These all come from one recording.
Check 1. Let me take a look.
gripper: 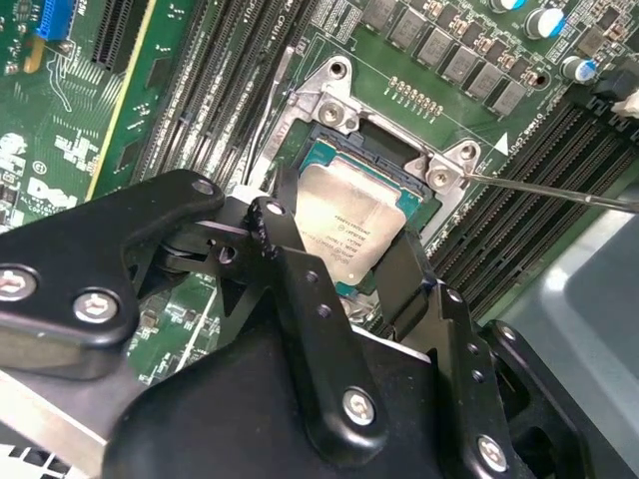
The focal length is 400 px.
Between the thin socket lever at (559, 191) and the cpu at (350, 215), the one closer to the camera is the thin socket lever.
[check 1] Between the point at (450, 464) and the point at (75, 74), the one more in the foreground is the point at (450, 464).
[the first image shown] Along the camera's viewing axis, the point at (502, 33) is five inches out.
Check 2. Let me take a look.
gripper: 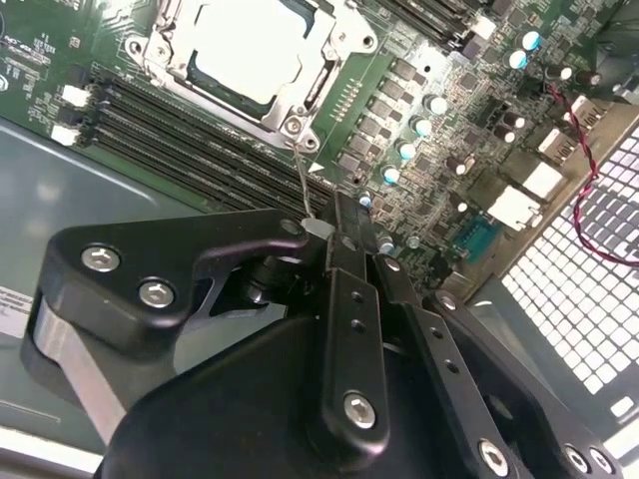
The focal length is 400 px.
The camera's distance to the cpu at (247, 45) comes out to seven inches.
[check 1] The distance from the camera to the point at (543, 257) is seven inches.
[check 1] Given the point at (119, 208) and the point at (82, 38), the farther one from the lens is the point at (82, 38).
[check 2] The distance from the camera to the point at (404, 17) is seven inches.
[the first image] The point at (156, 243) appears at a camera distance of three inches.
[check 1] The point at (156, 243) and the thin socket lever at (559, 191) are four inches apart.
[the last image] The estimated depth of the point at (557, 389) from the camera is six inches.
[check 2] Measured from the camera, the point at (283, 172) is nine inches away.
